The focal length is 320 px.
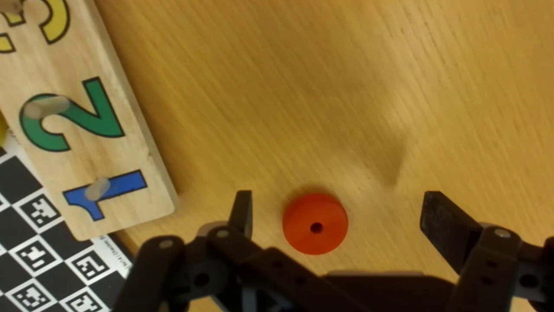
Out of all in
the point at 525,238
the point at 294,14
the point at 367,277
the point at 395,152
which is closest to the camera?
the point at 367,277

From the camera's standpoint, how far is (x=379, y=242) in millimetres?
193

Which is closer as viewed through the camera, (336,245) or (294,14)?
(294,14)

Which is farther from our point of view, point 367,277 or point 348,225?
point 348,225

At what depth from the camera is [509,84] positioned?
16.4cm

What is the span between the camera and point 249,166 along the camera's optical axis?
0.173 m

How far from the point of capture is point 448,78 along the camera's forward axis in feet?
0.532

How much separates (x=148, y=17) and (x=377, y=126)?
12.5cm

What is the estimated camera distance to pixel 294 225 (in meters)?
0.176

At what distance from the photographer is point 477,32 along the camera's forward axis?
0.155m

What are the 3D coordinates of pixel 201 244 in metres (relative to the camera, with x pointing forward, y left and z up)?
(0.116, 0.028, -0.031)

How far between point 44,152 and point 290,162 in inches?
4.64

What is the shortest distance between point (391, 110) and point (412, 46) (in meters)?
0.033

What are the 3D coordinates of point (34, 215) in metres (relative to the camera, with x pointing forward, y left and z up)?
(0.168, 0.128, -0.030)

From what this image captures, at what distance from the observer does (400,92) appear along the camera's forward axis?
0.163m

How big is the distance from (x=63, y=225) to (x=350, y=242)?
16.1 centimetres

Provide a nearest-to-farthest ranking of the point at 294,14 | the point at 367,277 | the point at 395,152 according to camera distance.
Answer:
the point at 367,277, the point at 294,14, the point at 395,152

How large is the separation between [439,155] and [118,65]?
0.558ft

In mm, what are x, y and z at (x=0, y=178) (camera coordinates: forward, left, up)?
(160, 140, -10)

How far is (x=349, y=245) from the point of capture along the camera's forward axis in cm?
19.3

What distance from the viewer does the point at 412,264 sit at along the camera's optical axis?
0.653 ft

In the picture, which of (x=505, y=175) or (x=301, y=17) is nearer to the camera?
(x=301, y=17)
